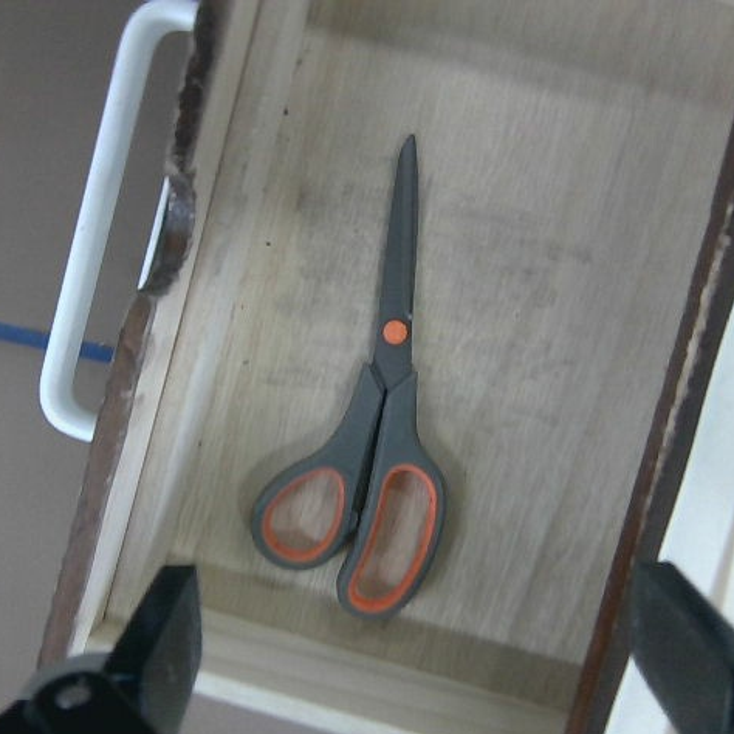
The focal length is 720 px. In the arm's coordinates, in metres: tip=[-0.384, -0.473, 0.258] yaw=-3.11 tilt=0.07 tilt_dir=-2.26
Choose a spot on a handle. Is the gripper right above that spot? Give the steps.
Handle: pixel (387, 564)
Spot straight below the gripper: (374, 502)
Error right in the image ≈ 0.006 m
Error up in the image ≈ -0.027 m
Image right, in the arm's axes = (cos(yaw), sin(yaw)) = (cos(-3.11), sin(-3.11)) = (-1.000, -0.032)
Image up, in the arm's axes = (-sin(yaw), cos(yaw)) = (0.032, -1.000)
Move = error right · image right + error up · image up = 0.006 · (-1.000, -0.032) + (-0.027) · (0.032, -1.000) = (-0.007, 0.027) m
New position = tip + move = (-0.384, -0.473) + (-0.007, 0.027) = (-0.391, -0.446) m
Distance to move = √((-0.007)² + 0.027²) = 0.028 m
Lined up (within 0.02 m)? 0.028 ≥ 0.02, so no
